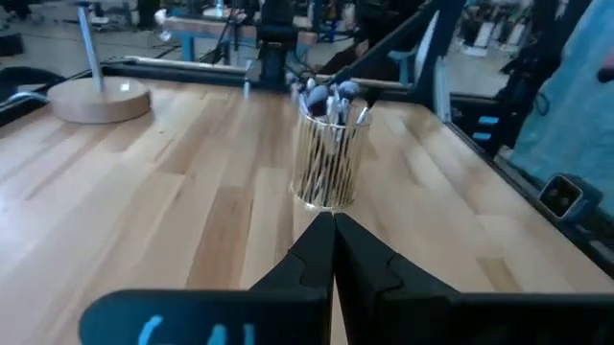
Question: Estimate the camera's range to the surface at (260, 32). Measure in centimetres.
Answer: 63.9 cm, roughly.

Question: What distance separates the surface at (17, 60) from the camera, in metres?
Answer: Depth: 2.932 m.

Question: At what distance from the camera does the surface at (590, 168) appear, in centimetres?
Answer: It's about 197.2 cm away.

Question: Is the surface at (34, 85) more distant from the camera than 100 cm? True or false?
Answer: false

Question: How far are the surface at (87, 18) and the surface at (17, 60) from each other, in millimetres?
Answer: 3591 mm

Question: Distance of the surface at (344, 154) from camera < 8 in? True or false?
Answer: false

